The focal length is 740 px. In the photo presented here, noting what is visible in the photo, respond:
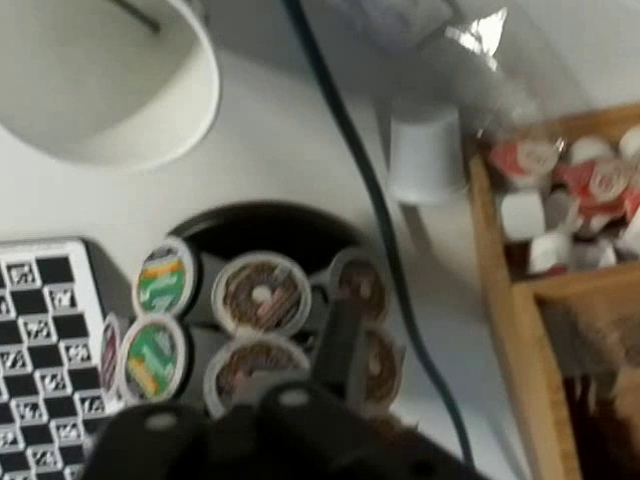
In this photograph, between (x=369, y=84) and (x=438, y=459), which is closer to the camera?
(x=438, y=459)

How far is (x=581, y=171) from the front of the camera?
1.340 feet

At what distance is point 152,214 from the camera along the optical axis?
47.4cm

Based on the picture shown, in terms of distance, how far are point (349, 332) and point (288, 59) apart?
290mm

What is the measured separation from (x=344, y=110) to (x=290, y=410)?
11.99 inches

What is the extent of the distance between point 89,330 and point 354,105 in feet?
0.746

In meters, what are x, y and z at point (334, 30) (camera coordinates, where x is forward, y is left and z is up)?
(0.392, -0.008, 0.110)

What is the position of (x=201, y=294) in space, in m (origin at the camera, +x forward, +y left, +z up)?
(0.421, 0.064, -0.030)

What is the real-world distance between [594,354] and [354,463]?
0.834ft

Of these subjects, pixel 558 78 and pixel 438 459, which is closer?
pixel 438 459

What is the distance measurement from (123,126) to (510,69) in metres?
0.213

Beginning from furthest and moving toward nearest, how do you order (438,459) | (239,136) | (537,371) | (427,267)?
(427,267), (239,136), (537,371), (438,459)

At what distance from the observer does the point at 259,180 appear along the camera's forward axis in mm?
460

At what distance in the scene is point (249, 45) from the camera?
40.0cm

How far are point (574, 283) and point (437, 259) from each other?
0.182 meters

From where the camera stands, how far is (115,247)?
1.609 ft

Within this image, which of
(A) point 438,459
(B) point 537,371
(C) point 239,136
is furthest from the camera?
(C) point 239,136

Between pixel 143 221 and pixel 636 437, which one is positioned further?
pixel 143 221

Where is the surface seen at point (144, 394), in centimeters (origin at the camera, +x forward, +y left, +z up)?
(38.2, 8.6, -7.7)

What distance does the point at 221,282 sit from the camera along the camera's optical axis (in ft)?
1.306

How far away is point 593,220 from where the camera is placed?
411 millimetres

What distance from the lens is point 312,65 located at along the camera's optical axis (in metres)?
0.375

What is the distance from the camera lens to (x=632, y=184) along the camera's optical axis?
0.403 m
